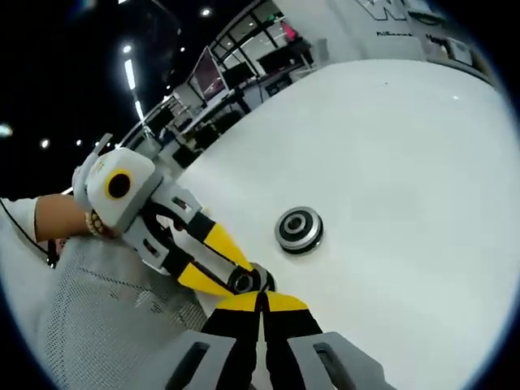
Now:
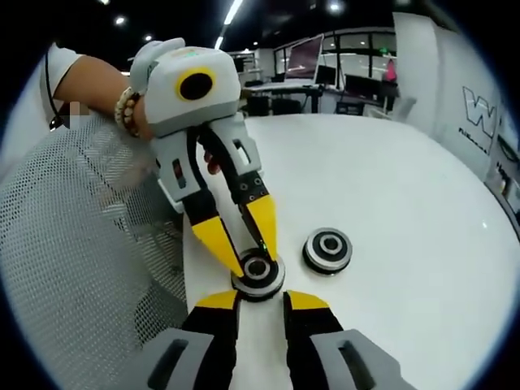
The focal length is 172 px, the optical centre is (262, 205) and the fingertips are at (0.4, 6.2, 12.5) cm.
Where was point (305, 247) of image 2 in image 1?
[278, 239]
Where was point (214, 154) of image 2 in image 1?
[171, 217]
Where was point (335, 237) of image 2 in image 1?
[296, 215]
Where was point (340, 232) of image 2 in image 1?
[300, 207]
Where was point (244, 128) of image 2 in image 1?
[175, 184]
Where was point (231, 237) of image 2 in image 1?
[213, 271]
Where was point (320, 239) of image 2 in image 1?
[284, 226]
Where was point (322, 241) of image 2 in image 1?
[286, 227]
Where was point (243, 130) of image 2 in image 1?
[175, 186]
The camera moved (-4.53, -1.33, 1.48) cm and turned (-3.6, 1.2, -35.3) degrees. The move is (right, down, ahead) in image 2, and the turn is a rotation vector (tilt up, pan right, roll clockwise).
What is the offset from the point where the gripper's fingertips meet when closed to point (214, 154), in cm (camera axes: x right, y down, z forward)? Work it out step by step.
In image 1: (171, 217)
Lens distortion: too large to triangulate
Estimated depth ≈ 14.1 cm
Right of the camera ≈ -4.2 cm
Down from the camera ≈ -4.4 cm
Offset = (right, down, depth) - fingertips = (-4.2, -4.4, 14.1) - (0.4, 6.2, 12.5) = (-4.6, -10.6, 1.6) cm
Between the fingers? no
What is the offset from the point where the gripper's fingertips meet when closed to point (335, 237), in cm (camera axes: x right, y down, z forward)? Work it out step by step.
In image 1: (296, 215)
Lens distortion: too large to triangulate
Estimated depth ≈ 13.6 cm
Right of the camera ≈ 6.2 cm
Down from the camera ≈ 2.8 cm
Offset = (right, down, depth) - fingertips = (6.2, 2.8, 13.6) - (0.4, 6.2, 12.5) = (5.8, -3.4, 1.1) cm
Between the fingers? no
